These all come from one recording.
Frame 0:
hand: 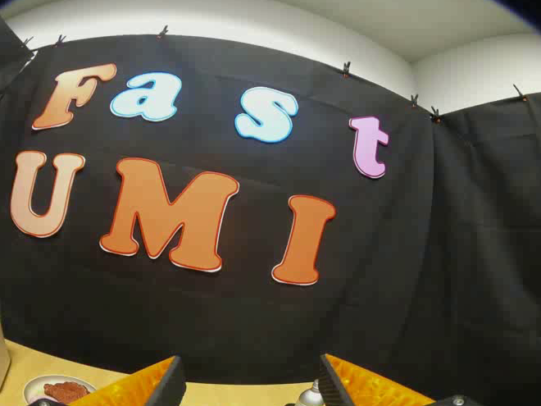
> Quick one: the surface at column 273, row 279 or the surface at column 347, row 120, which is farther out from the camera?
I'd go with the surface at column 347, row 120.
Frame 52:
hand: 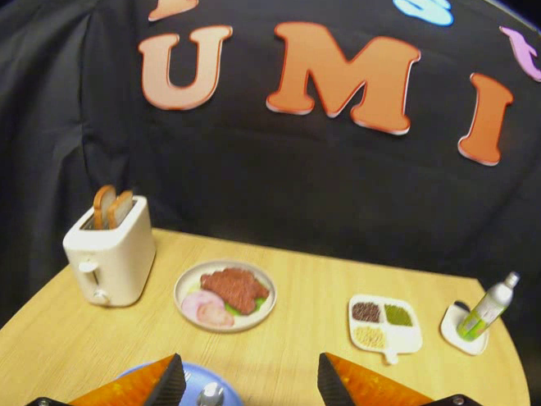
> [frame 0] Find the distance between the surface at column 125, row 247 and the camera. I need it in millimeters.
It's roughly 637 mm from the lens.
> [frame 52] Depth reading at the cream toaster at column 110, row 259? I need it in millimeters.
It's roughly 381 mm from the lens.
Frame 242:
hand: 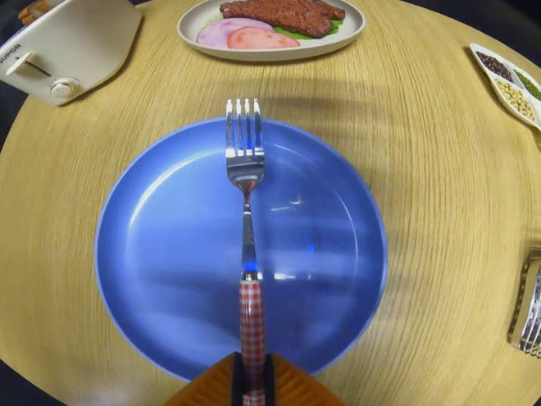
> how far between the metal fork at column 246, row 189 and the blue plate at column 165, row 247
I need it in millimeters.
I'd say 86 mm.
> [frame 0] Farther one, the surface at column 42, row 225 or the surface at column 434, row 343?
That's the surface at column 434, row 343.
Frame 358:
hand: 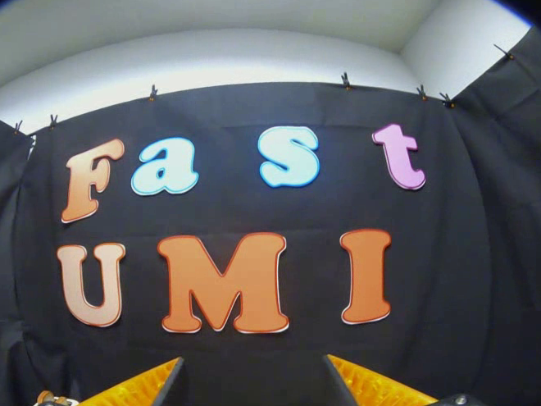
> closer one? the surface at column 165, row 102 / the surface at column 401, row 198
I'd say the surface at column 401, row 198.
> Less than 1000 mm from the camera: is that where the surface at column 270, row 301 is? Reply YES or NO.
YES
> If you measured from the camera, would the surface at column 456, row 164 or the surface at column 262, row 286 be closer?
The nearer one is the surface at column 262, row 286.
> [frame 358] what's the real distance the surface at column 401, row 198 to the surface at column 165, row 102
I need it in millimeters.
I'd say 868 mm.
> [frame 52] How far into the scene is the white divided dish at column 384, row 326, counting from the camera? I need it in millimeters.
The camera is 429 mm from the white divided dish at column 384, row 326.
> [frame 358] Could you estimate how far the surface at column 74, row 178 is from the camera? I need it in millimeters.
Looks like 768 mm.
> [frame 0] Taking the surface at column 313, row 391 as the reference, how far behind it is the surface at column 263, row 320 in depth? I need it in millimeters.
By about 308 mm.
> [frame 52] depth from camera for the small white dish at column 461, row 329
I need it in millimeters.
Somewhere near 397 mm.
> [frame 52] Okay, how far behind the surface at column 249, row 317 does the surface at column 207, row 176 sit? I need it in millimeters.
The surface at column 207, row 176 is 286 mm farther back.
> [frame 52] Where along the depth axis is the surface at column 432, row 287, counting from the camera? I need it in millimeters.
579 mm, roughly.
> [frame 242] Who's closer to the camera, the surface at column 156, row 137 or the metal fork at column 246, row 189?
The metal fork at column 246, row 189 is in front.
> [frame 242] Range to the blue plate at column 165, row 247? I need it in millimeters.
190 mm, roughly.
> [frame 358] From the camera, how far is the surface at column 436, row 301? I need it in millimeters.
Close to 639 mm.
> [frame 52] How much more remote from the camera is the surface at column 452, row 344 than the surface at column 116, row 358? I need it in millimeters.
Something like 68 mm.
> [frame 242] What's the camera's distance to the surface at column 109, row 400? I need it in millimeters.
The surface at column 109, row 400 sits about 169 mm away.
